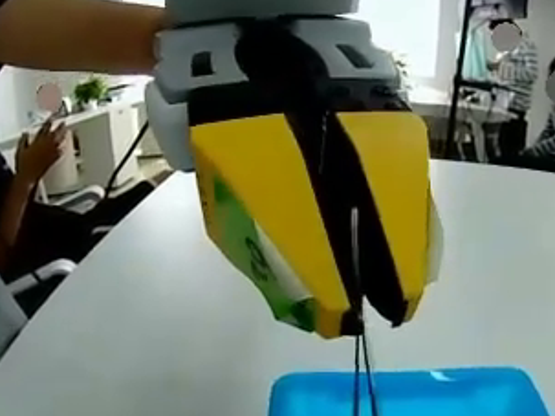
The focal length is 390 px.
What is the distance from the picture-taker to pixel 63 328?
0.287 m

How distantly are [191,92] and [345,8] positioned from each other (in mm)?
80

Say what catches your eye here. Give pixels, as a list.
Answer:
- tweezers (359,389)

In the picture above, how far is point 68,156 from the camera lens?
10.579 ft

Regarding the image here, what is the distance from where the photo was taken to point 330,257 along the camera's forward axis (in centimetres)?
6.0

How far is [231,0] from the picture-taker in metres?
0.131

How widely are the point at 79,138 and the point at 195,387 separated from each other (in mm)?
3497

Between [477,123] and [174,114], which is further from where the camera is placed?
[477,123]

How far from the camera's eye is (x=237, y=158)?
0.074 meters

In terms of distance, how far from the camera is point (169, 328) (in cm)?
28.1

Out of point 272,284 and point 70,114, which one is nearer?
point 272,284

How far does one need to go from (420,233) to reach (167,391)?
0.213 meters

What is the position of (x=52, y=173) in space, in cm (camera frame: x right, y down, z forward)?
(-206.2, -40.9, 308.9)

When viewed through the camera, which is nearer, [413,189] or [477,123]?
[413,189]

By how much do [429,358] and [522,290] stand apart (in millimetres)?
139

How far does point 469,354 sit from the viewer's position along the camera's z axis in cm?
22.5

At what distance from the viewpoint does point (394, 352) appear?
23.7 centimetres

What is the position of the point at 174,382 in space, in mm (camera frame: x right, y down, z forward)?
(-72, 107, 228)
